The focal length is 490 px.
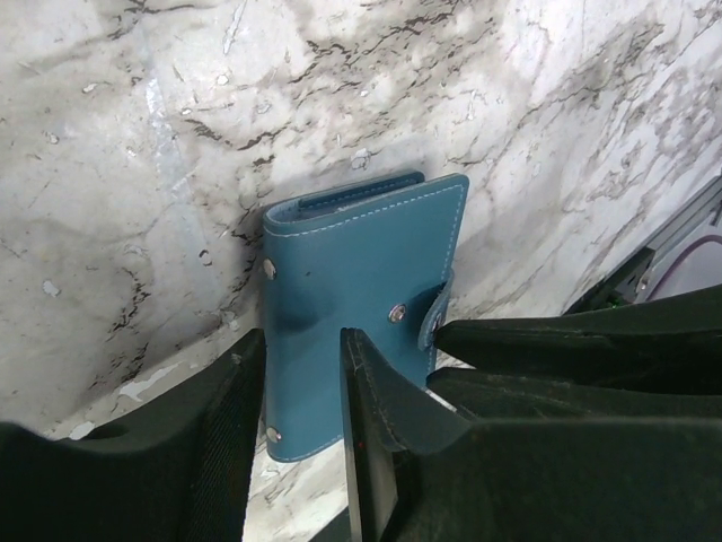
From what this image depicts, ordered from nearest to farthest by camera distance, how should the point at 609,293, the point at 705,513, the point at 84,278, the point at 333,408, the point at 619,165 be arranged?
the point at 705,513, the point at 84,278, the point at 333,408, the point at 619,165, the point at 609,293

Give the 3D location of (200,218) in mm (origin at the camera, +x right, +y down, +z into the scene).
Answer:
(-44, -14, 130)

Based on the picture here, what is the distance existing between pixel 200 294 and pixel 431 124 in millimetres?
103

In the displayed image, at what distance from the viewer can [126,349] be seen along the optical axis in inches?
5.20

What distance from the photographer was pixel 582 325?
183 millimetres

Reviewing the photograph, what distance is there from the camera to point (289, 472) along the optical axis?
0.224 metres

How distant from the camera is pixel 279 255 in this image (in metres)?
0.138

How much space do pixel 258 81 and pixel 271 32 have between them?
0.012m

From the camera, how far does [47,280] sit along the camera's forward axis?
0.356 feet

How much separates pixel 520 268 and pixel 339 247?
18.3 centimetres

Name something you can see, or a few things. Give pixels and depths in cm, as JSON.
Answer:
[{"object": "cover", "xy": [304, 352], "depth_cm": 16.2}]

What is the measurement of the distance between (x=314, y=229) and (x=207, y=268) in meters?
0.033

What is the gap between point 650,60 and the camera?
0.967ft

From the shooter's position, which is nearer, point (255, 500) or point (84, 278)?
point (84, 278)

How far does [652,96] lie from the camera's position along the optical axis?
0.324 meters

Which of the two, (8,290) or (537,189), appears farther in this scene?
(537,189)

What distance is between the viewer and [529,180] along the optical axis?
25.7 cm

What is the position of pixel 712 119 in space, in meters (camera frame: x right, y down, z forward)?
(0.306, -0.133, 0.448)
